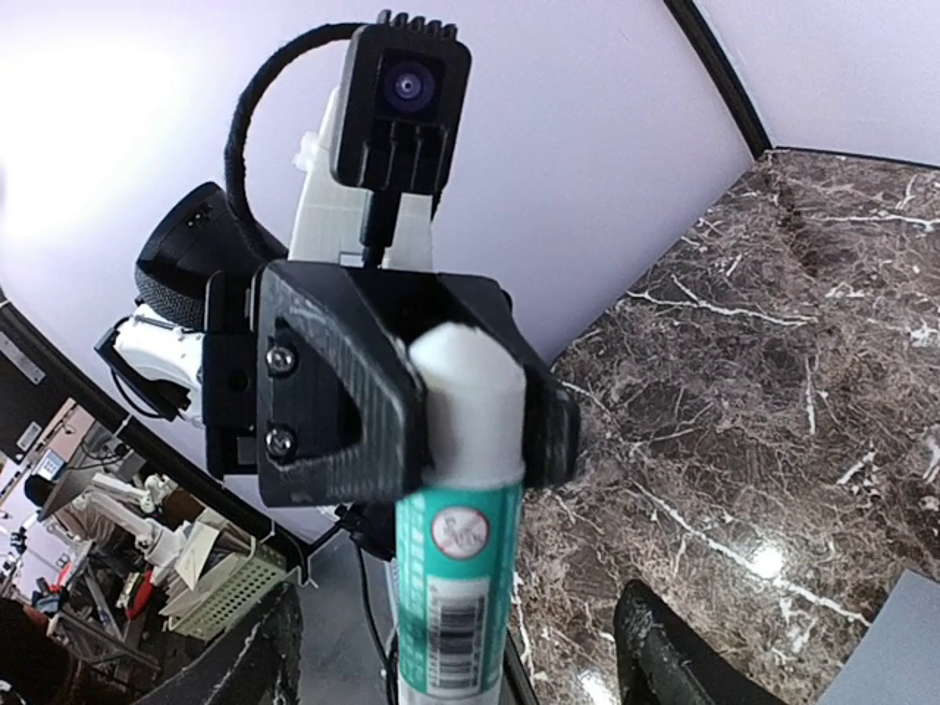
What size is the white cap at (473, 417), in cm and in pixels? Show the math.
Real span: about 2.8 cm
Endpoints: (461, 324), (482, 487)
Span in pixels = sqrt((482 - 461)^2 + (487 - 324)^2) = 164 px
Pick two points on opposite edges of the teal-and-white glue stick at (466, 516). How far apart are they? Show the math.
Real span: about 2.2 cm
Endpoints: (396, 511), (519, 521)
Span in pixels = sqrt((519 - 396)^2 + (521 - 511)^2) = 123 px
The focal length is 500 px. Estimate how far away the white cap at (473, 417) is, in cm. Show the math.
Distance from the camera = focal length * real span / span in pixels = 500 * 2.8 / 164 = 8.5 cm
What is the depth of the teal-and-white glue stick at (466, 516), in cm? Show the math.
Distance from the camera = focal length * real span / span in pixels = 500 * 2.2 / 123 = 8.9 cm
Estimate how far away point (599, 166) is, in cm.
64.6
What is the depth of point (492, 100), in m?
0.59
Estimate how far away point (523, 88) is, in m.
0.59
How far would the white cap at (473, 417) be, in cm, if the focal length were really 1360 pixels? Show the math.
Distance from the camera = focal length * real span / span in pixels = 1360 * 2.8 / 164 = 23.2 cm
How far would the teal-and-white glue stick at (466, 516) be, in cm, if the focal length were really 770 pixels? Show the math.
Distance from the camera = focal length * real span / span in pixels = 770 * 2.2 / 123 = 13.8 cm
